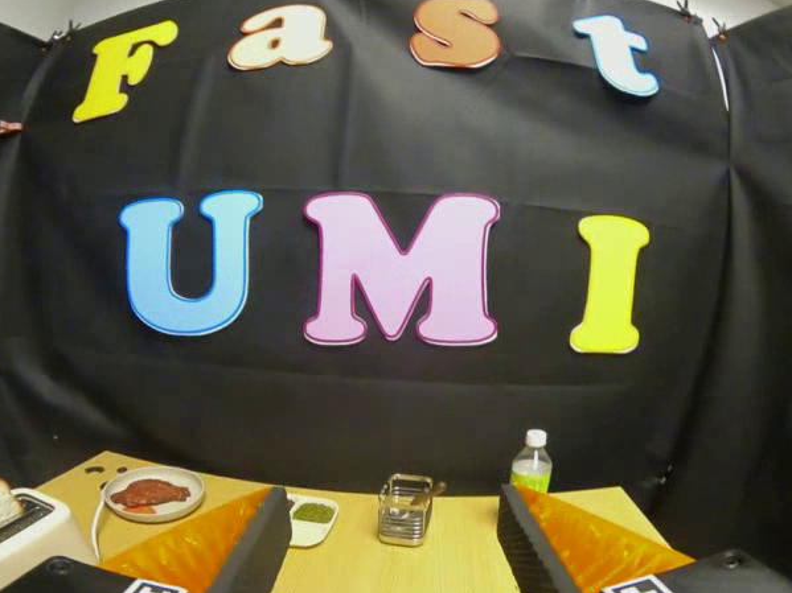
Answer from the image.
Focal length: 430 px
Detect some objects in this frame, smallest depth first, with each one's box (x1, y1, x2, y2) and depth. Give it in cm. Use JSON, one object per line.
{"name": "plastic bottle", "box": [510, 429, 553, 493], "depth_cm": 57.8}
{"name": "metal wire basket", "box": [378, 473, 444, 547], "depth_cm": 62.5}
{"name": "brown meat", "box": [110, 478, 190, 507], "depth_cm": 65.1}
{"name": "colorful letter cutout", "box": [573, 15, 658, 96], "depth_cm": 73.3}
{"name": "colorful letter cutout", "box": [227, 5, 333, 70], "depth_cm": 74.4}
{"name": "colorful letter cutout", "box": [73, 20, 178, 123], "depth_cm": 75.8}
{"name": "colorful letter cutout", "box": [304, 193, 500, 346], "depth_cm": 78.4}
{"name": "colorful letter cutout", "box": [120, 190, 263, 335], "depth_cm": 78.8}
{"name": "colorful letter cutout", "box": [570, 215, 649, 354], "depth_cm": 79.0}

